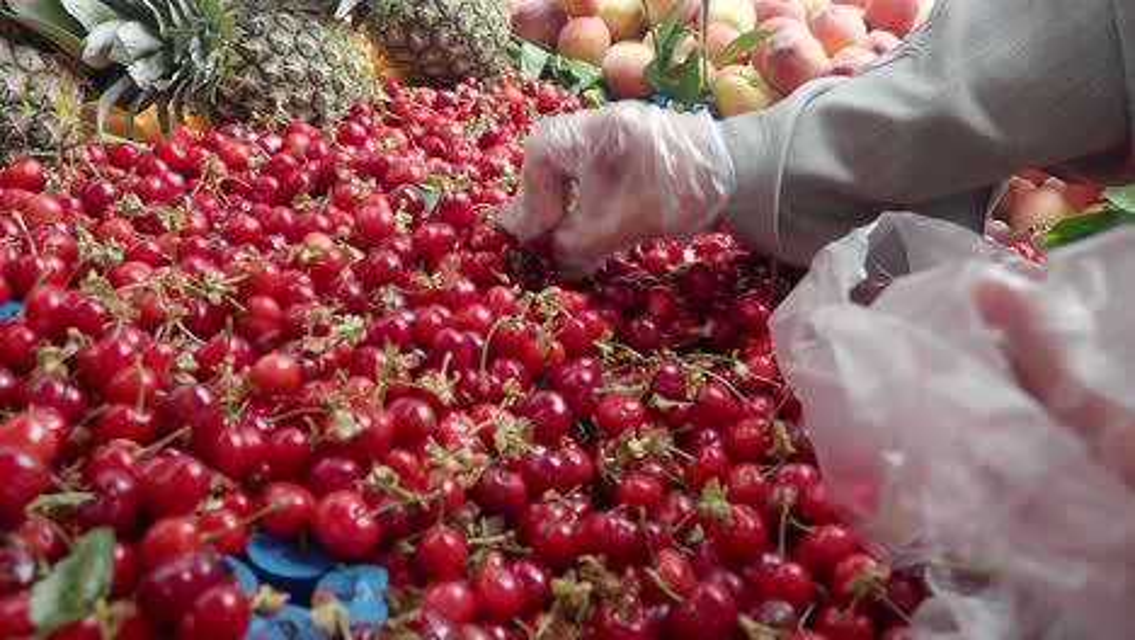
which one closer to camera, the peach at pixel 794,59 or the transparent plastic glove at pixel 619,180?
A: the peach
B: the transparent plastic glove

B

